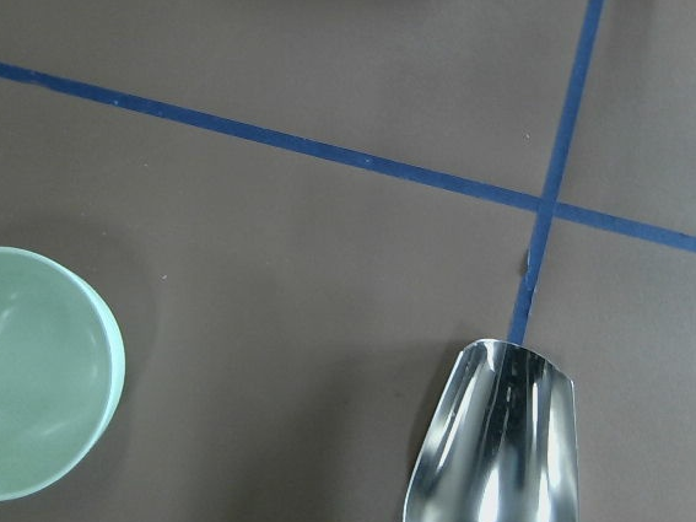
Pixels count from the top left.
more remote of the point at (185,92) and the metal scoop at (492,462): point at (185,92)
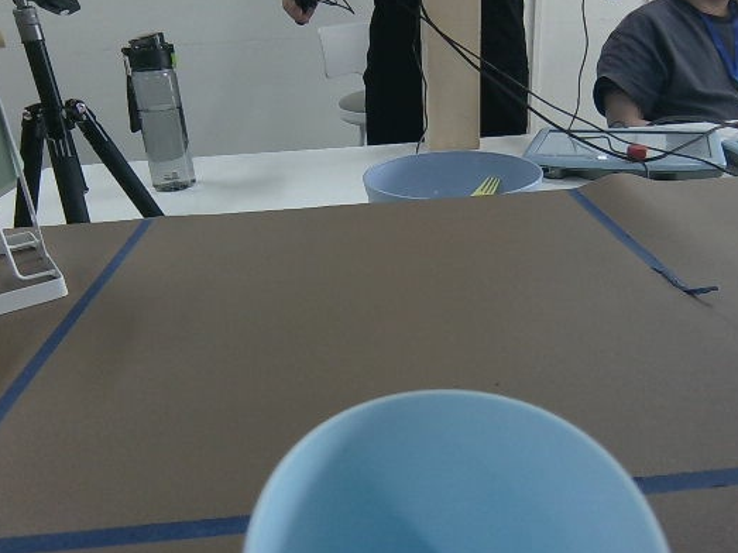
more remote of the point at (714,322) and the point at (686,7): point at (686,7)
